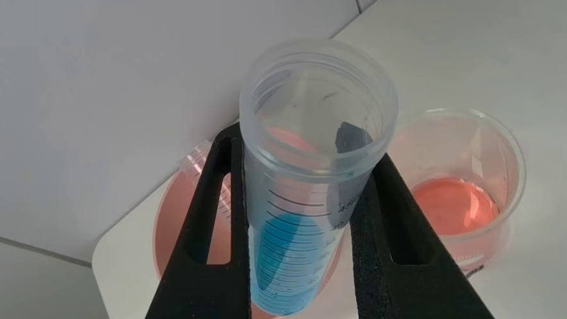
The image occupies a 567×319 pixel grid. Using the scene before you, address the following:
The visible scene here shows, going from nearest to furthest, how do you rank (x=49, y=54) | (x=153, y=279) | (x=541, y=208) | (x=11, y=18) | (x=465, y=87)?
(x=11, y=18) < (x=49, y=54) < (x=541, y=208) < (x=465, y=87) < (x=153, y=279)

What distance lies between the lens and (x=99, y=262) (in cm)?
42.5

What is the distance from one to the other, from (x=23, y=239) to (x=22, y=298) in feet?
0.344

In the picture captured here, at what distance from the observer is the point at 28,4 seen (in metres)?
0.250

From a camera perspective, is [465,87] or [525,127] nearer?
[525,127]

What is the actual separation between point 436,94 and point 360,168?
0.306 meters

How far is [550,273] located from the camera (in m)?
0.289

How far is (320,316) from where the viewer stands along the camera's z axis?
0.332m

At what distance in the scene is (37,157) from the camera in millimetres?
326

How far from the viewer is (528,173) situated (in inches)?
12.56

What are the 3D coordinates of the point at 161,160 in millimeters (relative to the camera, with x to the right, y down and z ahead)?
(-124, 1, 411)

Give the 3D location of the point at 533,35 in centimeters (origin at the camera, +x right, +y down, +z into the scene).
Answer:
(21.2, -10.6, 36.1)

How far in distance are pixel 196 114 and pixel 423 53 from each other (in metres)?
0.222

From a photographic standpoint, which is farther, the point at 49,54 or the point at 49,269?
the point at 49,269

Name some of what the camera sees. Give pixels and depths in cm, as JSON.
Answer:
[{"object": "blue tube", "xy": [301, 205], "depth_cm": 10.2}]

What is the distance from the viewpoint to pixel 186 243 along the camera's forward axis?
8.5cm

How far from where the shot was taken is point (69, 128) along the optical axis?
1.065 ft

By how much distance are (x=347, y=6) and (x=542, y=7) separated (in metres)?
0.169
